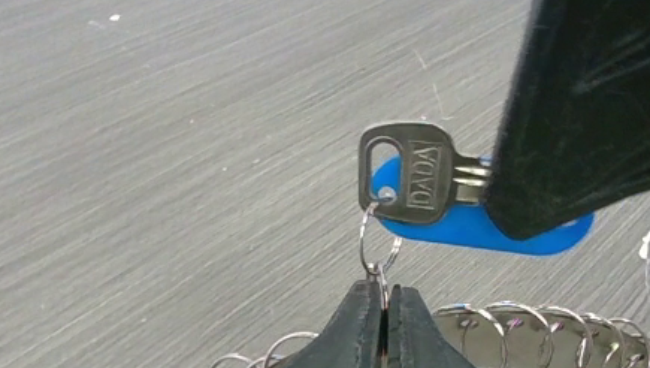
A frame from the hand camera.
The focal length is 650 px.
[request] camera to the point at column 299, row 270 distance pls
[reply] About 37.0 cm from the camera.
[request] Which is at a greater distance from the camera, the point at column 259, row 347 or the point at column 550, row 51?
[reply] The point at column 259, row 347 is farther.
[request] I need the actual distance from the point at column 180, row 108 to the point at column 463, row 293, not the on-screen one.
[reply] My estimate is 24.8 cm.
[request] What is the direct line distance between the point at column 608, row 213 and the point at column 141, row 204?
[reply] It comes to 29.6 cm.
[request] How far is the point at column 463, row 293 from where the picture was taken?
[reply] Maybe 35.6 cm.
